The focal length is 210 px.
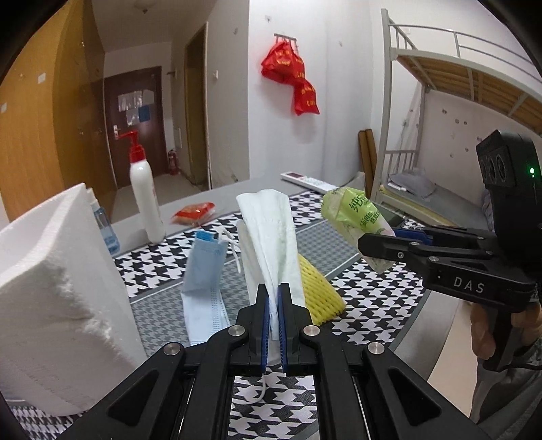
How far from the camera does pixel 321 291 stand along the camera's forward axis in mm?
225

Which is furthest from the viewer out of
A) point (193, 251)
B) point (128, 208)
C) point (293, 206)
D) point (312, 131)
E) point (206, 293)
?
point (128, 208)

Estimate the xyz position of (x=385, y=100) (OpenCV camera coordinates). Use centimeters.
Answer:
(73.3, -79.1, 103.9)

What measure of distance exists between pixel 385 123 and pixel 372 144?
110.3 cm

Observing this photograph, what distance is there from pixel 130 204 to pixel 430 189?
133.08 inches

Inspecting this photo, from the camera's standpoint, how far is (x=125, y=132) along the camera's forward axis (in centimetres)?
267.2

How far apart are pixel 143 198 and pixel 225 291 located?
201 mm

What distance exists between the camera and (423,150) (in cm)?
169.1

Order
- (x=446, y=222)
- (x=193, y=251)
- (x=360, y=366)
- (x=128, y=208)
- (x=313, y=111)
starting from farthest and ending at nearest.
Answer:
(x=128, y=208), (x=313, y=111), (x=446, y=222), (x=193, y=251), (x=360, y=366)

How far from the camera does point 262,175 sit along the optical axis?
153.6cm

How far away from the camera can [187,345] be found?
17.7cm

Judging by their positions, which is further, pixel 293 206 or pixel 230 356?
pixel 293 206

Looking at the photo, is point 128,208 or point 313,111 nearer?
point 313,111

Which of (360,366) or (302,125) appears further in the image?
(302,125)

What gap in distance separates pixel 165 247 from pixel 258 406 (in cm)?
28.8

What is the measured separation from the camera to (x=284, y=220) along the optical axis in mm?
154

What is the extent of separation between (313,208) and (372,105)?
90.39 inches

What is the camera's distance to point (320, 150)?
1783 millimetres

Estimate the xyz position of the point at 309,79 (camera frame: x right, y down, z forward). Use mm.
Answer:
(304, -1143, 1388)

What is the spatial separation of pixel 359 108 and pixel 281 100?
1065 mm

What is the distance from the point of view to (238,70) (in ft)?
3.898

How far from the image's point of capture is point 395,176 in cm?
143.0

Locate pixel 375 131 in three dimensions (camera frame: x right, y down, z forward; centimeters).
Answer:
(121.8, -105.8, 208.0)
